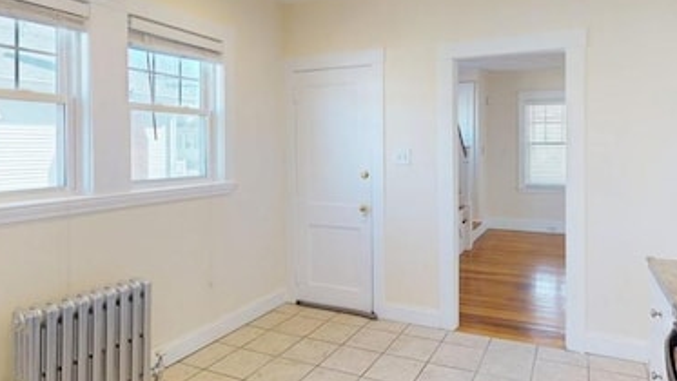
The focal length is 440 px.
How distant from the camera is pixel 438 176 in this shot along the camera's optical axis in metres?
3.21

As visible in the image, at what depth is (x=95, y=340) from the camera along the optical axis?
7.53 ft

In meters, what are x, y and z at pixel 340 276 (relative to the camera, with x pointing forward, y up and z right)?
(3.74, -0.70, 0.05)

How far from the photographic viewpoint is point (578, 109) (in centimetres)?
265

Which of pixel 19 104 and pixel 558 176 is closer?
pixel 19 104

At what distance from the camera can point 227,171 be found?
3.31 meters

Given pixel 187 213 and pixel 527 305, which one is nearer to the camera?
pixel 187 213

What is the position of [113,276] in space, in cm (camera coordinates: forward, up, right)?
(260, -45, -120)

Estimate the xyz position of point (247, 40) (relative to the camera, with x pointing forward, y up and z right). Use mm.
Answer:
(3390, 1164, -673)

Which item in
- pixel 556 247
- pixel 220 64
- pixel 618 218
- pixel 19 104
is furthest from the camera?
pixel 556 247

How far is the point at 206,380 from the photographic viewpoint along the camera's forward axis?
275 cm

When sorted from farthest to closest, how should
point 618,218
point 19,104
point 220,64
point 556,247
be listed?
point 556,247, point 220,64, point 618,218, point 19,104

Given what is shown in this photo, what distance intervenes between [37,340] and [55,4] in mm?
1541

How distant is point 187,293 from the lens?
3058 mm

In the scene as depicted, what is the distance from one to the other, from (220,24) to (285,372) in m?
2.35

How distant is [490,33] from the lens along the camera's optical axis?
2.89m

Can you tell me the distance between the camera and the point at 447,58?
3061 millimetres

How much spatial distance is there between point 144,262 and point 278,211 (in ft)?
4.20

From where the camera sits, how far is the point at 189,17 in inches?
114

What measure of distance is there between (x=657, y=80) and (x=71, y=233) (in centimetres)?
338

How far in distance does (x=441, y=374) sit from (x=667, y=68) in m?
2.29

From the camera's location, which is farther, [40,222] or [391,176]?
[391,176]

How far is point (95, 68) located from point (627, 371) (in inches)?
137
